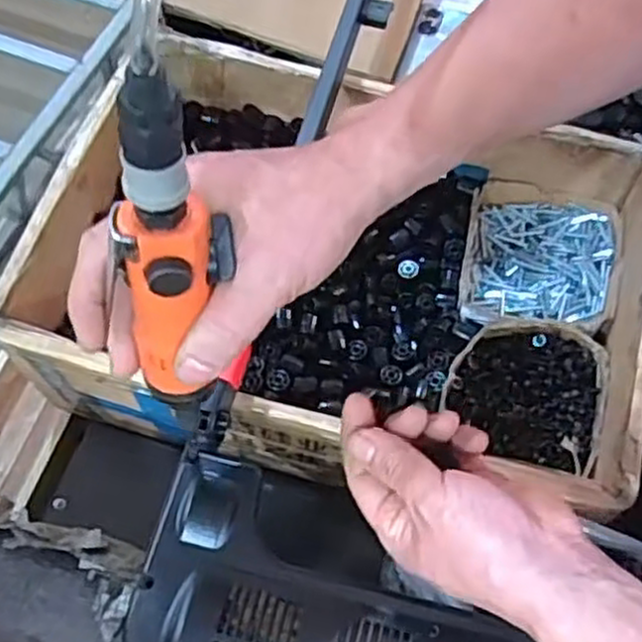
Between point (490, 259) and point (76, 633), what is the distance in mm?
515

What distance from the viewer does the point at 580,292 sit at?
744 millimetres

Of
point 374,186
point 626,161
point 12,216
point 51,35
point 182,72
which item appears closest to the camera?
point 374,186

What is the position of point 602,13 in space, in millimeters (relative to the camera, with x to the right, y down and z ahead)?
(136, -148, 360)

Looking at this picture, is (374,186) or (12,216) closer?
(374,186)

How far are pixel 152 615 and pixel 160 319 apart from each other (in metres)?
0.21

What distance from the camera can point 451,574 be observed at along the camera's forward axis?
1.298 ft

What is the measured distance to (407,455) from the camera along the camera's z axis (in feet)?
1.42

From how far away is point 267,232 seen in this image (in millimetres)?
348

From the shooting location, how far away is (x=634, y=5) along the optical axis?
0.36m

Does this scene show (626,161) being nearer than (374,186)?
No

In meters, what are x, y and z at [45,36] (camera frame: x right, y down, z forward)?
(-0.736, -0.761, 2.059)

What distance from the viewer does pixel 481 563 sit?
38.5cm

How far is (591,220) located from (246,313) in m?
0.53

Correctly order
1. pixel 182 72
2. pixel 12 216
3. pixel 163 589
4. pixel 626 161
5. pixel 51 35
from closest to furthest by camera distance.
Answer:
1. pixel 163 589
2. pixel 626 161
3. pixel 182 72
4. pixel 12 216
5. pixel 51 35

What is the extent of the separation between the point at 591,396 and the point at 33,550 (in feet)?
1.57

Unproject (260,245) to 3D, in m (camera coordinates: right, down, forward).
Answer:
(-0.028, -0.035, 0.347)

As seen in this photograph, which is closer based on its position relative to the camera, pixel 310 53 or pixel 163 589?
pixel 163 589

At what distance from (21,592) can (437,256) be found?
479 millimetres

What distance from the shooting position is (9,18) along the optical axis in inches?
81.49

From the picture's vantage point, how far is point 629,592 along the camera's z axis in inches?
14.63

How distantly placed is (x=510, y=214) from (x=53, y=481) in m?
0.54

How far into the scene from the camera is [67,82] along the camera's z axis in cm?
173.2
